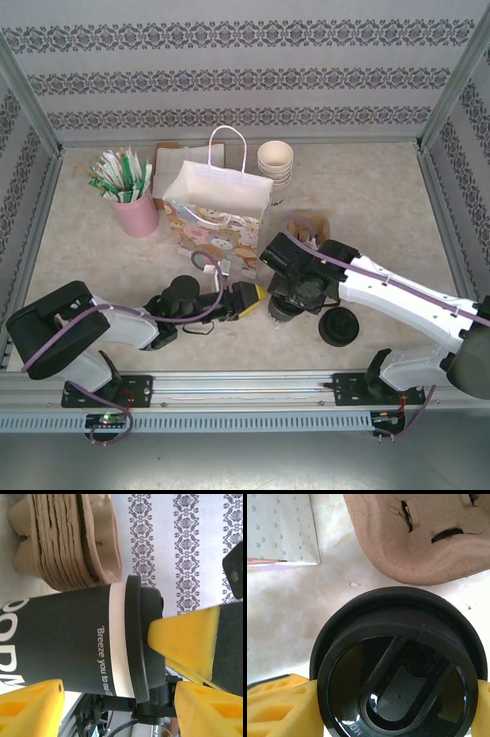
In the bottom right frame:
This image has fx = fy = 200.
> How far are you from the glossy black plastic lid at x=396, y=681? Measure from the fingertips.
Straight-line range from the fingertips to the glossy black plastic lid at x=396, y=681: 0.5 in.
